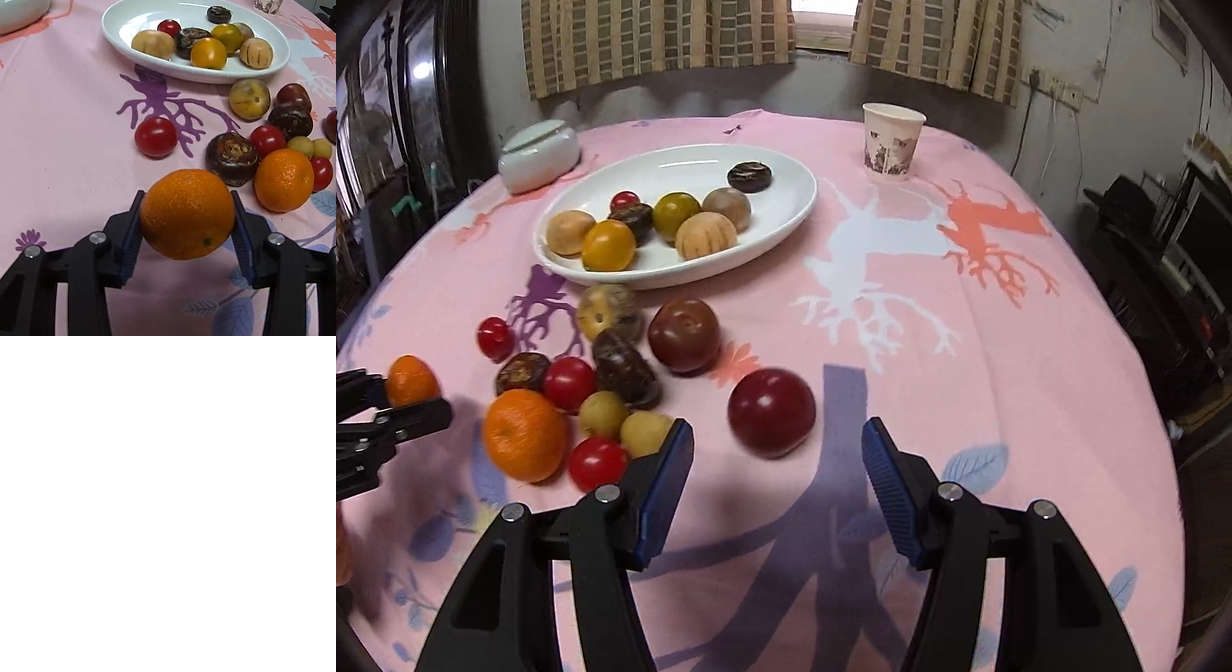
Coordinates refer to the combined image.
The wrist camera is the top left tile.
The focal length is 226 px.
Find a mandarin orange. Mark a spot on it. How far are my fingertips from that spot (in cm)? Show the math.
Where the fingertips would meet: at (185, 196), depth: about 13.1 cm
Mandarin orange: at (187, 214), depth: about 8.7 cm
Forward = object depth - fingertip depth = 8.7 - 13.1 = -4.4 cm
Right of the fingertips: about 0.1 cm
Down from the fingertips: about -0.4 cm
Straight-line distance = sqrt(forward^2 + right^2 + down^2) = sqrt((-4.4)^2 + 0.1^2 + (-0.4)^2) = 4.4 cm
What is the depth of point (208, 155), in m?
0.165
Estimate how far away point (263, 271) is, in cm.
6.4
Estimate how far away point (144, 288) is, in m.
0.115
